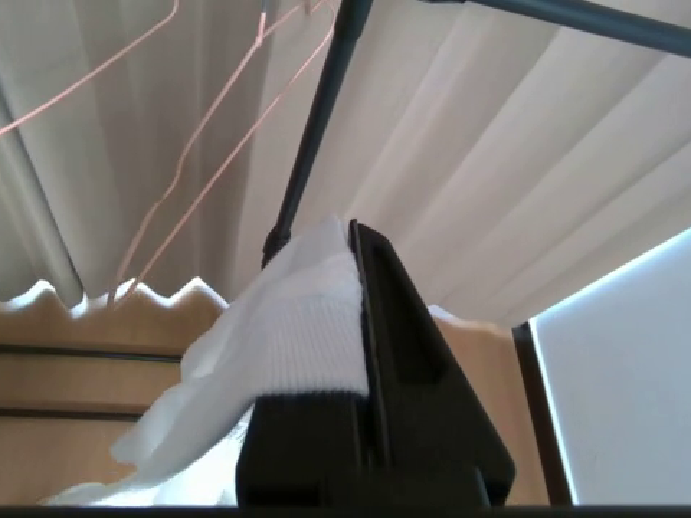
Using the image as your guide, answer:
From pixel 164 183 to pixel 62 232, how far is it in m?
0.27

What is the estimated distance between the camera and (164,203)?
38.83 inches

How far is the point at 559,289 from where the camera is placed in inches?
57.25

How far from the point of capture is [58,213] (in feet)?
3.02

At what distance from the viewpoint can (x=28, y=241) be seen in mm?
960

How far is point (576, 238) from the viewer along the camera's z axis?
1229mm

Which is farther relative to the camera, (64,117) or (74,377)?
(74,377)

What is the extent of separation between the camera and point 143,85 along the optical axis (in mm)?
696

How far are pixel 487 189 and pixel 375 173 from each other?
0.841ft

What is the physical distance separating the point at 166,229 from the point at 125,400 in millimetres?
504

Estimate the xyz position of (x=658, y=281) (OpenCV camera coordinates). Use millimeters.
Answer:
(763, 55, 1187)

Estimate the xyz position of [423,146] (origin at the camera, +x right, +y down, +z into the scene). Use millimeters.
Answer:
(149, -216, 903)

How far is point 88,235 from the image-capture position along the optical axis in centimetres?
103.8

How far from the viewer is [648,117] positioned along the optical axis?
85.0 cm

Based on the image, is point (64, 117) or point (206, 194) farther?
point (206, 194)

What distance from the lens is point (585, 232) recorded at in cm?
120.6

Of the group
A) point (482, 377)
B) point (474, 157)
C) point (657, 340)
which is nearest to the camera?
point (474, 157)

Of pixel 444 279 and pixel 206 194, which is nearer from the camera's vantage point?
pixel 206 194

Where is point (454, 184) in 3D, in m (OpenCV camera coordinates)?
(0.231, -0.159, 1.015)

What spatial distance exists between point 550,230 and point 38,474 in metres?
1.40

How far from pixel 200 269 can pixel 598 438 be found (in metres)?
1.17

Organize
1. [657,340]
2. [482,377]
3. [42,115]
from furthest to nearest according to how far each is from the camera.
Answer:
[482,377] → [657,340] → [42,115]

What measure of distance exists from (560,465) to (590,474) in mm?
115
